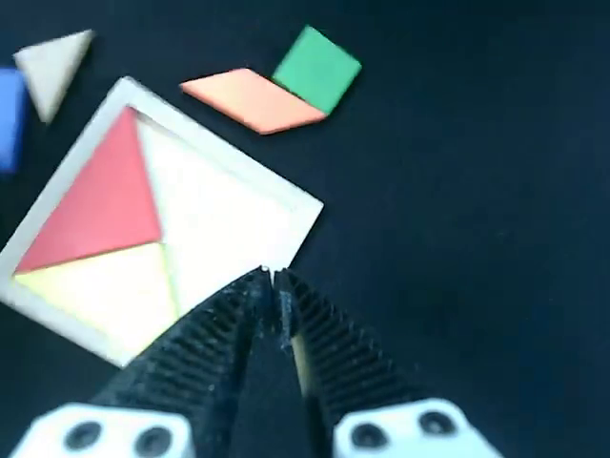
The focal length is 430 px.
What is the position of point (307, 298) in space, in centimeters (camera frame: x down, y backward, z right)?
(2.1, -11.8, 0.2)

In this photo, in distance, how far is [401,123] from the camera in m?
0.254

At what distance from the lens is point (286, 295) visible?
11.9 centimetres

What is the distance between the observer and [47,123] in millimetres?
221

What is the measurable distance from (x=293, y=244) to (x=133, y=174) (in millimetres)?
90

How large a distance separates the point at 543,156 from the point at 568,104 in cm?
3.8

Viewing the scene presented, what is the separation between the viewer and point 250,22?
24.2cm

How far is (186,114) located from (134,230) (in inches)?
2.66

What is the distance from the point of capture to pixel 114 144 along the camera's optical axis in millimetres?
220

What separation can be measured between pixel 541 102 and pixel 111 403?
0.937 feet

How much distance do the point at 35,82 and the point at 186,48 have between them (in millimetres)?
76

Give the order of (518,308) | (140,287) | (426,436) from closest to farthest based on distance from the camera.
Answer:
1. (426,436)
2. (140,287)
3. (518,308)

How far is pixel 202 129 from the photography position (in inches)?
9.12

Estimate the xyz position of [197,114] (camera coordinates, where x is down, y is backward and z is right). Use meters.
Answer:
(-0.058, -0.234, -0.055)

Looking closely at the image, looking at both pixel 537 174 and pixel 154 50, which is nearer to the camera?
pixel 154 50

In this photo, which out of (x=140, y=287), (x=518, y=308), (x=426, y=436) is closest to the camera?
(x=426, y=436)

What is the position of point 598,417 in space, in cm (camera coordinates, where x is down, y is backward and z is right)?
(12.0, -26.5, 18.4)

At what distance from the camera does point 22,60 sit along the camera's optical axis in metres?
0.217

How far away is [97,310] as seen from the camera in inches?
8.61

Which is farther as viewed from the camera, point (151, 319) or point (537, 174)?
point (537, 174)

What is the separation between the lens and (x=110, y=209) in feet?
0.713

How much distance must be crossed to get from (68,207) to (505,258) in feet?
0.799
